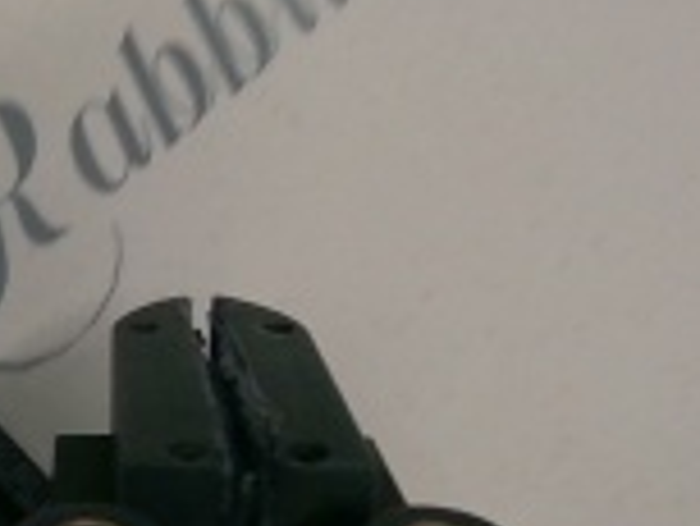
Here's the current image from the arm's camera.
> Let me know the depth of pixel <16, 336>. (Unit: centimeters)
11.9 cm
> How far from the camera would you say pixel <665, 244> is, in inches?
6.3 in
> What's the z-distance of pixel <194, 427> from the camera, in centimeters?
7.9 cm
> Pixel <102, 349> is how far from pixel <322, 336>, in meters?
0.029 m
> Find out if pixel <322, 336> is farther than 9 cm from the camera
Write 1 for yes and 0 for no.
1
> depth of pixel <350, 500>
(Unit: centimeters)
7.7 cm
